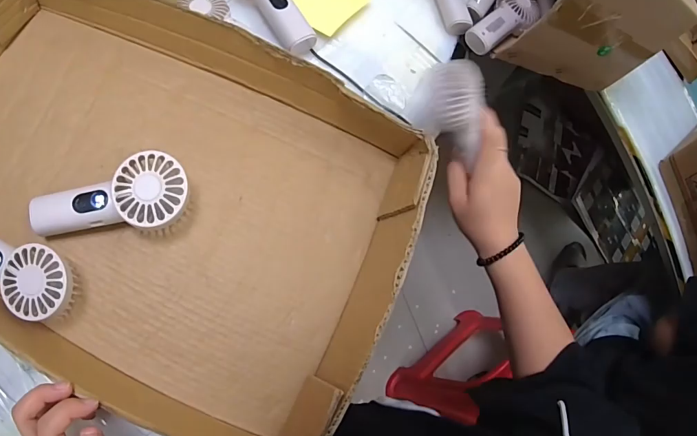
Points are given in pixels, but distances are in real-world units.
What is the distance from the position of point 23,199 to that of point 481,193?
0.43 meters

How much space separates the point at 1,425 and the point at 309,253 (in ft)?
1.08

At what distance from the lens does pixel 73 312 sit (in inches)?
11.59

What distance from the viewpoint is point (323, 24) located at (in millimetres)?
416

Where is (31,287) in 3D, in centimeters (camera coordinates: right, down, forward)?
(-23.7, 6.2, 25.5)

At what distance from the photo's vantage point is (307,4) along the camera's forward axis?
42.1cm

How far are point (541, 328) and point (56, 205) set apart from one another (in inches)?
17.68

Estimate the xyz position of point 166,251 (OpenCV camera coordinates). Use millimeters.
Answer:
(-151, 31, 333)

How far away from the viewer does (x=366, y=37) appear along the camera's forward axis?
1.463ft

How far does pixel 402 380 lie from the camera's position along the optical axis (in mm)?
1075

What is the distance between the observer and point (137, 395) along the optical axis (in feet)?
0.91

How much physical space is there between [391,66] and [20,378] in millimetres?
486

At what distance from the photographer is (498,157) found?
398 mm

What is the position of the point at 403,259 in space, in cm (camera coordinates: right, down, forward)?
(4.2, 3.2, 31.8)

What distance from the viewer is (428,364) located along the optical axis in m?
1.05

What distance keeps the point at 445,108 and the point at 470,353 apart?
886mm

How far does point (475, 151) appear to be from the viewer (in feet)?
1.31
